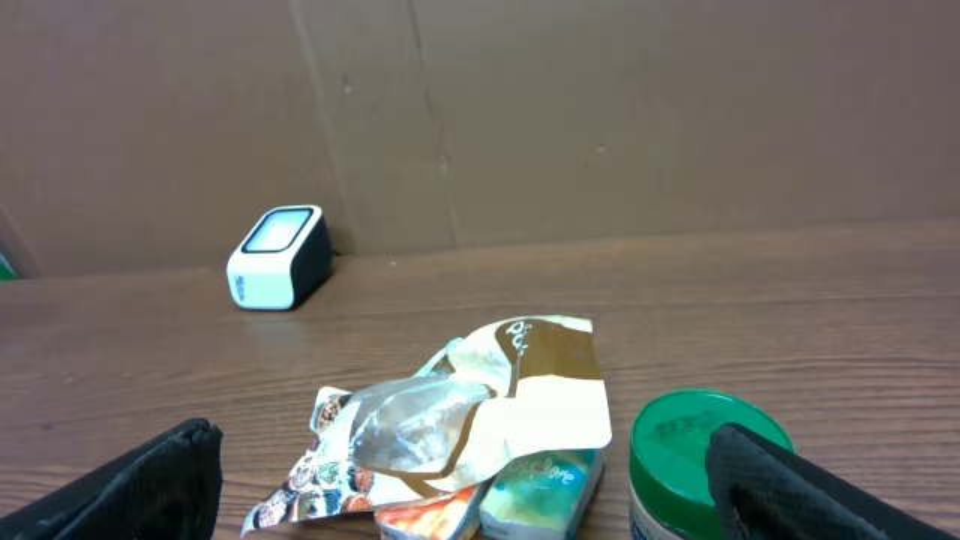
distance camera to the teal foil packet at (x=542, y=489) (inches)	10.4
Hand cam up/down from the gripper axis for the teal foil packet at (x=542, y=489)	down
